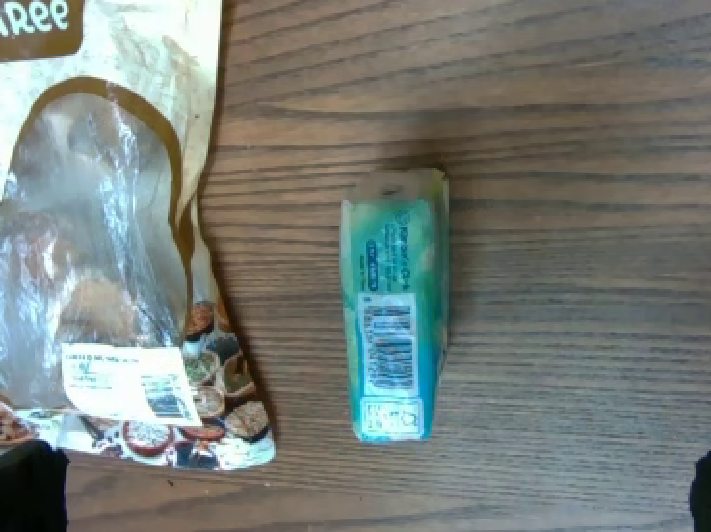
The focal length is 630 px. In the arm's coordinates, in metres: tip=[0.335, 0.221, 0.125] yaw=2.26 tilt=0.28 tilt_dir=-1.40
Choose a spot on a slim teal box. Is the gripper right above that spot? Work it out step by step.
Slim teal box: at (395, 309)
Where the gripper would land: (487, 242)
Offset right in the picture ~ -0.020 m
Offset up in the picture ~ -0.007 m
Picture right, in the arm's axes = (cos(yaw), sin(yaw)) = (cos(2.26), sin(2.26)) = (-0.636, 0.772)
Picture up, in the arm's axes = (-sin(yaw), cos(yaw)) = (-0.772, -0.636)
Move = offset right * picture right + offset up * picture up = -0.020 * (-0.636, 0.772) + (-0.007) * (-0.772, -0.636) = (0.018, -0.011) m
Target = tip + move = (0.335, 0.221) + (0.018, -0.011) = (0.353, 0.210) m
Length of the move = sqrt(0.018**2 + (-0.011)**2) = 0.021 m
Lined up (within 0.02 m)? 0.021 >= 0.02, so no
